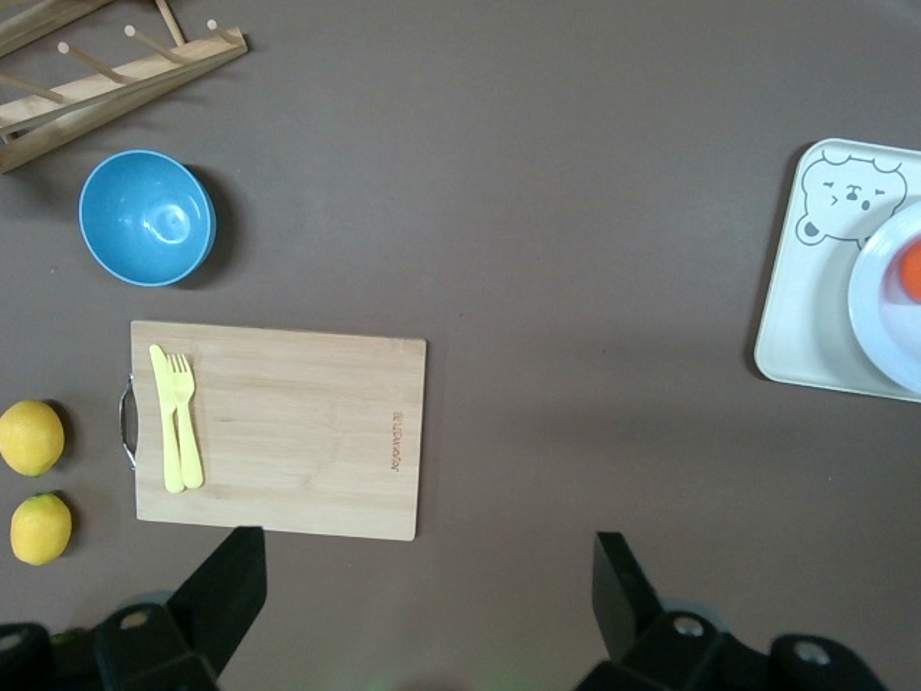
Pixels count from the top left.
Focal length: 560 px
Q: If each half of the frame held a separate inventory, which half's inventory, left or right, would contain the blue bowl at [148, 223]?
A: Left
Q: One statement says the plate at [884, 313] is right of the image centre; another says it is left. Which should be rejected, the first or the second?
A: The second
